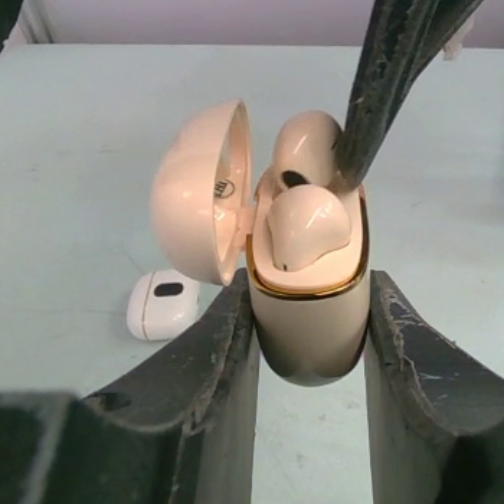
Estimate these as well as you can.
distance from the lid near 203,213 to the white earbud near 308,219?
1.8 cm
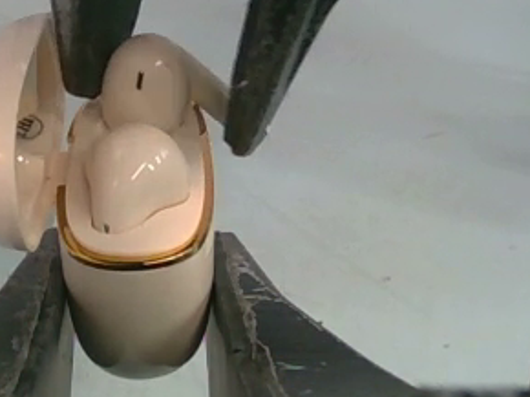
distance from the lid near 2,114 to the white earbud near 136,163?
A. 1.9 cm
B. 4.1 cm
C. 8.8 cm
A. 1.9 cm
